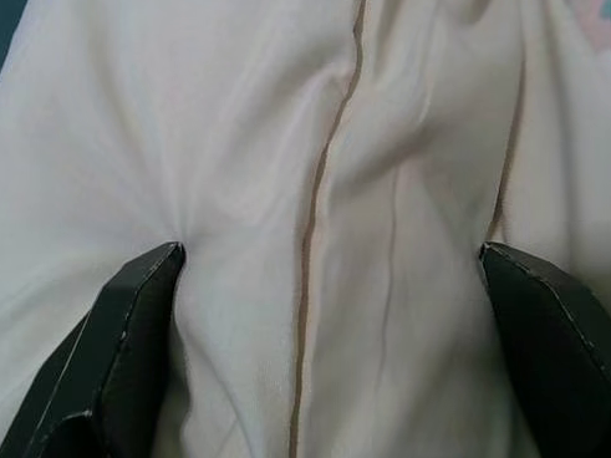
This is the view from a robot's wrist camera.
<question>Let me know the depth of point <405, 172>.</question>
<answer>93 mm</answer>
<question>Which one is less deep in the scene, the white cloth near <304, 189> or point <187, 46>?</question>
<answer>The white cloth near <304, 189></answer>
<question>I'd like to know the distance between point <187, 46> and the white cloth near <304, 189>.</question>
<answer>50 mm</answer>
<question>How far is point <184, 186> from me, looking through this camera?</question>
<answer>104 mm</answer>
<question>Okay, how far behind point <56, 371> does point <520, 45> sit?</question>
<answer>42 mm</answer>
